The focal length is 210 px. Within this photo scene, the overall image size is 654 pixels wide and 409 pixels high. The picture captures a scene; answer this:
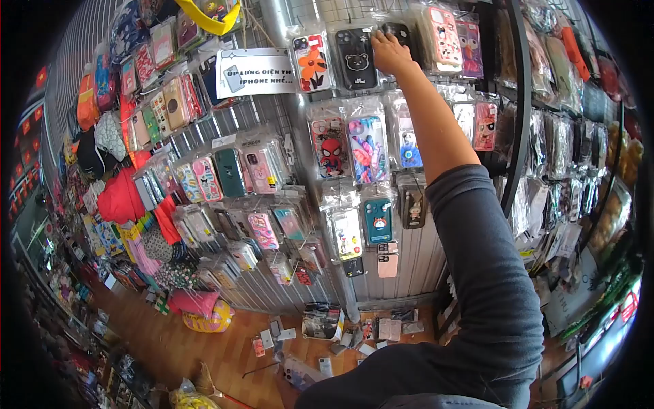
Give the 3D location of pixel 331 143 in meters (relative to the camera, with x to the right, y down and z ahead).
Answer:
(0.003, -0.165, 0.520)

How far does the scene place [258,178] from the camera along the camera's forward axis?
0.608 m

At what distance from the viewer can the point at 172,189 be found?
0.734 m

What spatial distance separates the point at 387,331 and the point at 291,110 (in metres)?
1.425

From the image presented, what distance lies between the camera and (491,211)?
0.179 m

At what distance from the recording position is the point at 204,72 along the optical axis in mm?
419

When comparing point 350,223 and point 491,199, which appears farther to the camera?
point 350,223

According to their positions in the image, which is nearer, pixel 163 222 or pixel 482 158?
pixel 482 158

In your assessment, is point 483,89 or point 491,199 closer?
point 491,199

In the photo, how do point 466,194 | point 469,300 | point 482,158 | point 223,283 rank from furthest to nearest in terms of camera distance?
point 223,283 → point 482,158 → point 466,194 → point 469,300

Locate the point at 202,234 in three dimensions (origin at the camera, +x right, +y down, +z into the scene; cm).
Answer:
(-61.9, 13.0, 87.3)

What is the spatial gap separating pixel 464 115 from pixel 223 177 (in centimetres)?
105.0

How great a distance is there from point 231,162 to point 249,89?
9.26 inches

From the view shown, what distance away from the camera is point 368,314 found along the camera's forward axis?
1.417 metres

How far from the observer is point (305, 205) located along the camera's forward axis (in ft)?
2.484

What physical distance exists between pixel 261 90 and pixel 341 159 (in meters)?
0.291

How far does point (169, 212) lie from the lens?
800 millimetres

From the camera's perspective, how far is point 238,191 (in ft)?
2.058

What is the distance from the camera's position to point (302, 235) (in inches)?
29.59

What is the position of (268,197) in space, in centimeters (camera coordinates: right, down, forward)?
(-22.1, -3.6, 72.3)

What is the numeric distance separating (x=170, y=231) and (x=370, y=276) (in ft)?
3.695

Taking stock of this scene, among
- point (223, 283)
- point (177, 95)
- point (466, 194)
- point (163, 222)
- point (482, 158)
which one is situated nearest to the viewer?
point (466, 194)

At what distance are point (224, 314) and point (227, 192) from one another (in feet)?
4.623
